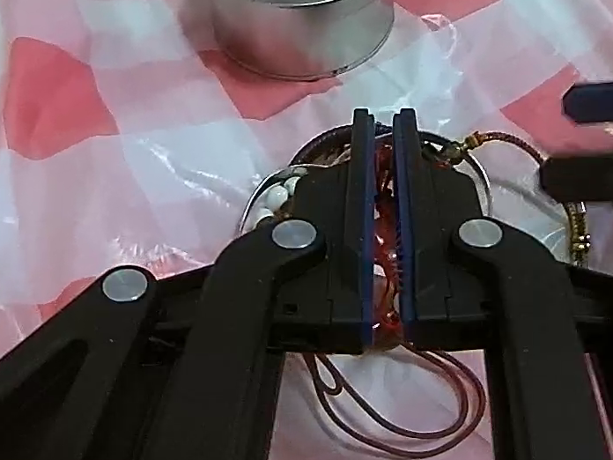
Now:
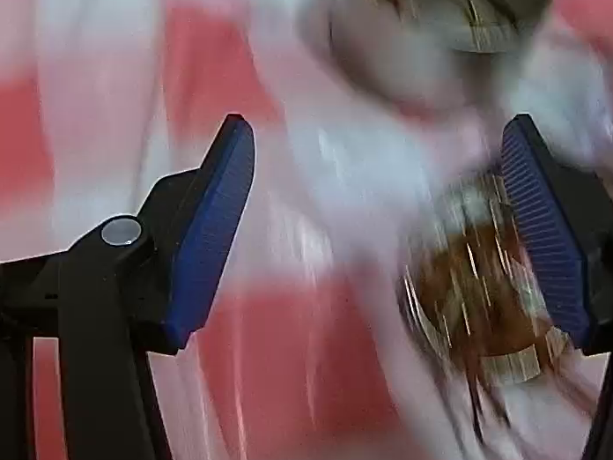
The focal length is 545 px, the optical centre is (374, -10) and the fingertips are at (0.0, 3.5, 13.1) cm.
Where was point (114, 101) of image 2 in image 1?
out of view
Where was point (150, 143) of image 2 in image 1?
out of view
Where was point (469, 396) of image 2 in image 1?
[310, 363]
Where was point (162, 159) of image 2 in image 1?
[5, 184]
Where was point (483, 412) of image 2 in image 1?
[323, 376]
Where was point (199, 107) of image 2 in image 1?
[39, 133]
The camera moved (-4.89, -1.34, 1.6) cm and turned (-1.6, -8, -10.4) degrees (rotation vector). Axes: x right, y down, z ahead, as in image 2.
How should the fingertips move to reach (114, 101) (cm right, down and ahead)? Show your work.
Match in image 1: out of view, so can't triangulate
Depth ≈ 17.1 cm
Right of the camera ≈ -9.0 cm
Down from the camera ≈ 3.9 cm
Offset = (right, down, depth) - fingertips = (-9.0, 3.9, 17.1) - (0.0, 3.5, 13.1) = (-9.0, 0.4, 4.0) cm
Is that point where the fingertips would close? no
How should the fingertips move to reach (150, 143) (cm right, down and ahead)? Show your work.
Match in image 1: out of view, so can't triangulate
Depth ≈ 15.5 cm
Right of the camera ≈ -7.0 cm
Down from the camera ≈ 4.8 cm
Offset = (right, down, depth) - fingertips = (-7.0, 4.8, 15.5) - (0.0, 3.5, 13.1) = (-7.0, 1.3, 2.4) cm
Is that point where the fingertips would close? no
